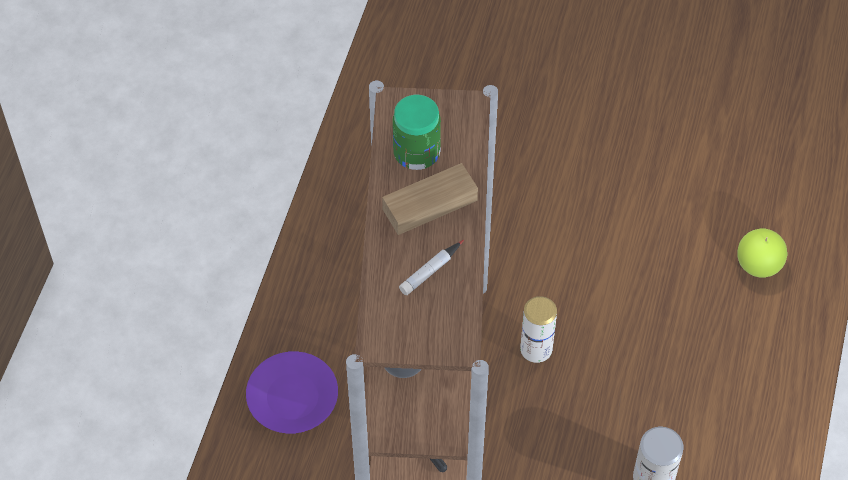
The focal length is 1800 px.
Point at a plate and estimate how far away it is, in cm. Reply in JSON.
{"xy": [292, 392], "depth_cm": 294.4}
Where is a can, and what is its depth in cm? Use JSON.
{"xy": [538, 329], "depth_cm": 287.9}
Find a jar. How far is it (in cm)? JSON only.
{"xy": [416, 132], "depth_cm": 243.5}
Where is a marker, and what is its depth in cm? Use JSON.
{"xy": [428, 269], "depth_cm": 240.8}
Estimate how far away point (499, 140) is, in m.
3.217
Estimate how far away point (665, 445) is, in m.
2.763
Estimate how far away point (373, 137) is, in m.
2.542
